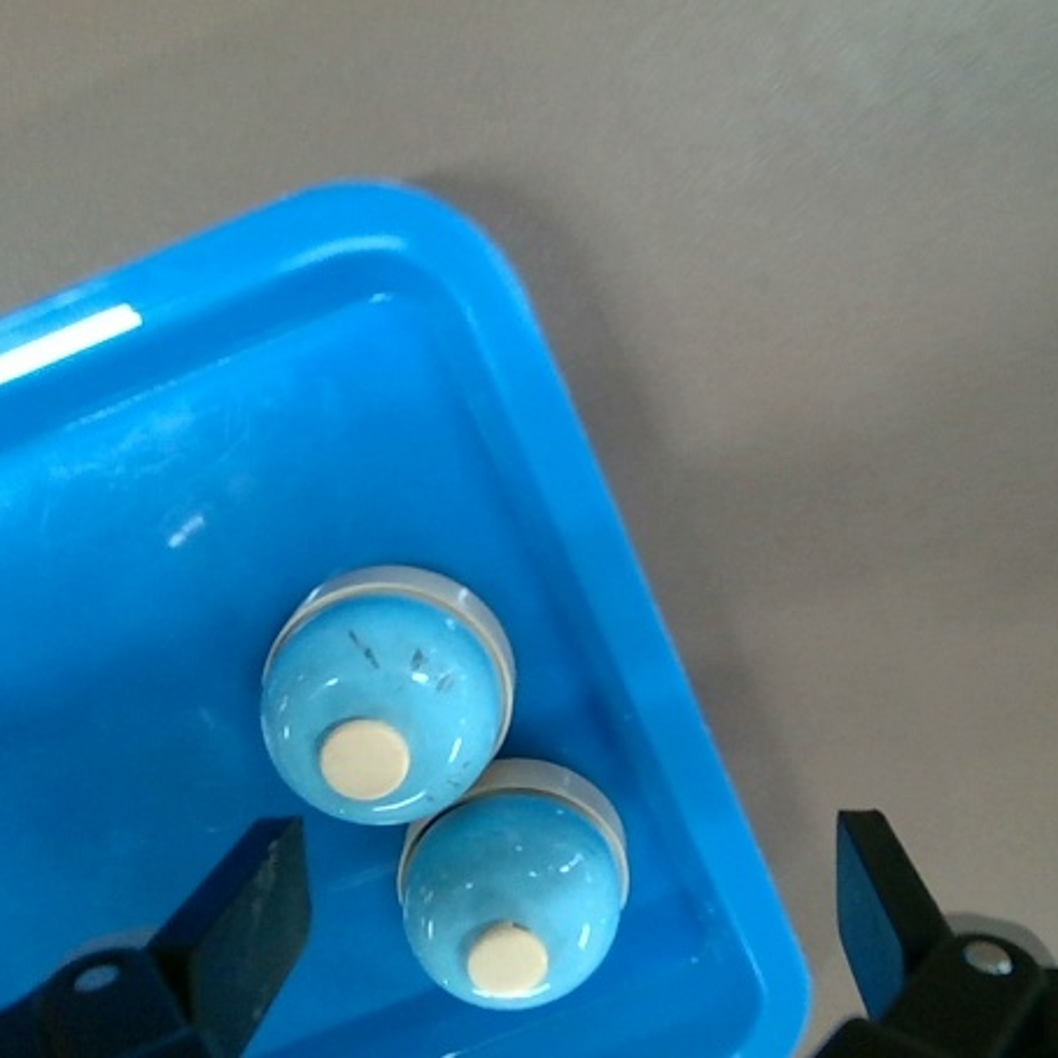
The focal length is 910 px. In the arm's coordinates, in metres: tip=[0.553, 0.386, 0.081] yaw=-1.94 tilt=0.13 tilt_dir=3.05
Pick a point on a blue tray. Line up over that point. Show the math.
Blue tray: at (315, 392)
Where the gripper would land: (575, 649)
Offset right in the image ≈ -0.062 m
Offset up in the image ≈ 0.071 m
Image right, in the arm's axes = (cos(yaw), sin(yaw)) = (cos(-1.94), sin(-1.94)) = (-0.361, -0.933)
Image up, in the arm's axes = (-sin(yaw), cos(yaw)) = (0.933, -0.361)
Move = offset right · image right + offset up · image up = -0.062 · (-0.361, -0.933) + 0.071 · (0.933, -0.361) = (0.089, 0.032) m
New position = tip + move = (0.553, 0.386) + (0.089, 0.032) = (0.642, 0.418) m
Distance to move = √(0.089² + 0.032²) = 0.095 m
Lined up before the move (within 0.02 m)? 0.095 ≥ 0.02, so no
